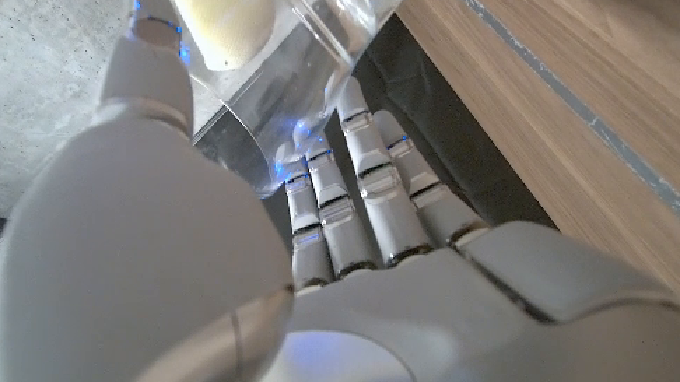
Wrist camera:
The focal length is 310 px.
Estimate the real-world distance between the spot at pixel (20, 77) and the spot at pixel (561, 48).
Roughly 1190 millimeters.
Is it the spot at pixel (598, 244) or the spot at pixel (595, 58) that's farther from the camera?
The spot at pixel (598, 244).
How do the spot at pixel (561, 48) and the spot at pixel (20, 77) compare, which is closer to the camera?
The spot at pixel (561, 48).
